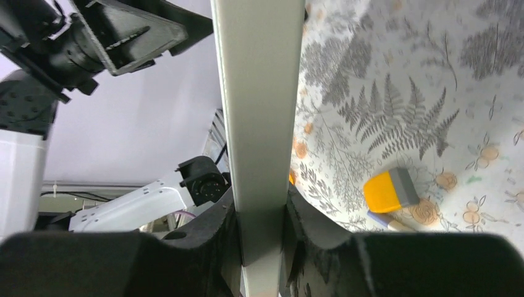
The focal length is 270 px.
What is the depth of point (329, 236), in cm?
7.1
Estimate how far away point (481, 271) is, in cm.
3.0
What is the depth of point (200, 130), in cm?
80.4
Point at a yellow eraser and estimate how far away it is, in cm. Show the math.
Position in the image: (390, 193)
Edges: (365, 201), (412, 183)
Span in the image = √((412 − 365)² + (201 − 183)²) = 50 px
True span ≈ 5.5 cm
Distance from the camera = focal length × true span ÷ span in the image = 270 × 5.5 ÷ 50 = 29.7 cm
